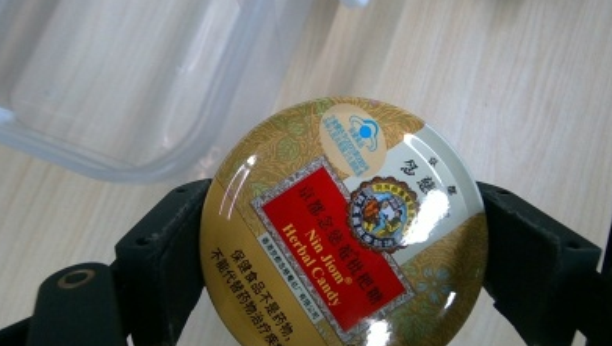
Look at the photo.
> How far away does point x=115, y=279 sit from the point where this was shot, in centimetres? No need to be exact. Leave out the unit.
6
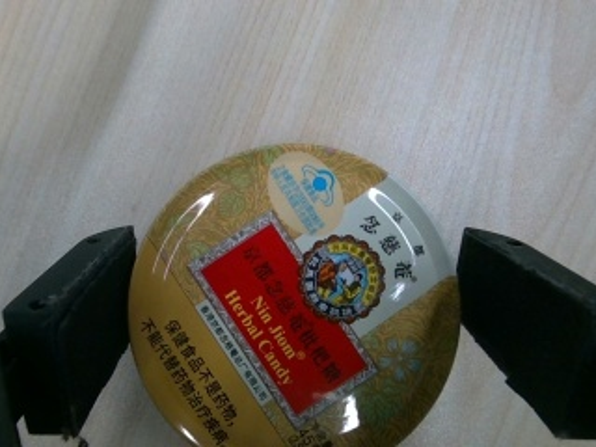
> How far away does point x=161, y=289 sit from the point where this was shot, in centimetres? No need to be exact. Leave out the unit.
8
